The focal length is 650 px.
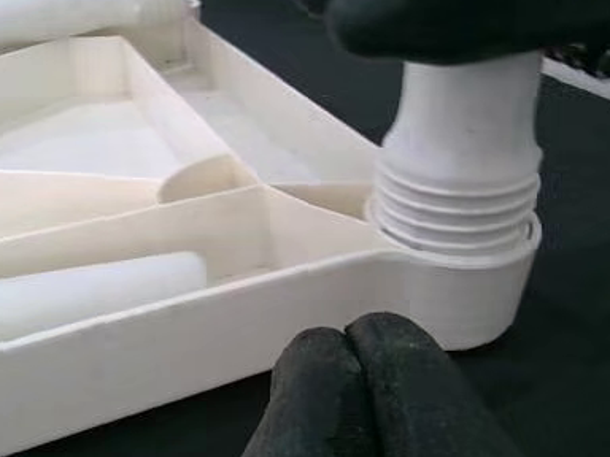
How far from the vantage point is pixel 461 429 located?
65 mm

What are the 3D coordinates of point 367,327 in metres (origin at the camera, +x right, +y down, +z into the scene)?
(0.009, 0.014, 0.090)

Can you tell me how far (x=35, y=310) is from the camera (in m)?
0.183

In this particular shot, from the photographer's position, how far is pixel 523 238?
0.202 metres

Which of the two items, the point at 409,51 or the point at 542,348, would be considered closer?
the point at 409,51

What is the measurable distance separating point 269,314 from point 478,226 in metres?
0.068

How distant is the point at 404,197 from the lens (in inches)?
7.68

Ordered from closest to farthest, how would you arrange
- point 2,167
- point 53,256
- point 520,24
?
point 520,24, point 53,256, point 2,167

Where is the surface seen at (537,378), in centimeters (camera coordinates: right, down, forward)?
(7.6, 4.9, 20.7)

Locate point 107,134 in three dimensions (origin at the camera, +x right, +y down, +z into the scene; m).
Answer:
(-0.107, -0.051, 0.352)

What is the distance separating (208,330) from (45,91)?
0.249m

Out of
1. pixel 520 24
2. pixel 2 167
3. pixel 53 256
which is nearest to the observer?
pixel 520 24

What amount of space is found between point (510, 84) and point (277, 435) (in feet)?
0.440

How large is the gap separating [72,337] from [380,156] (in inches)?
4.14

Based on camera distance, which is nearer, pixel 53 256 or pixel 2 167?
pixel 53 256

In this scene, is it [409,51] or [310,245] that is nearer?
[409,51]

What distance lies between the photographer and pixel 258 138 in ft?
1.151

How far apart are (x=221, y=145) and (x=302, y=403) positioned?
19.6cm

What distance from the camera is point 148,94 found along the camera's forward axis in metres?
0.361

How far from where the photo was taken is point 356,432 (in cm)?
6.7

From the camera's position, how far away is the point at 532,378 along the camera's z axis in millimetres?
207

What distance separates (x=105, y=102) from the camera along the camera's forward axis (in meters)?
0.387

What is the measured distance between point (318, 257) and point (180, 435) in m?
0.073
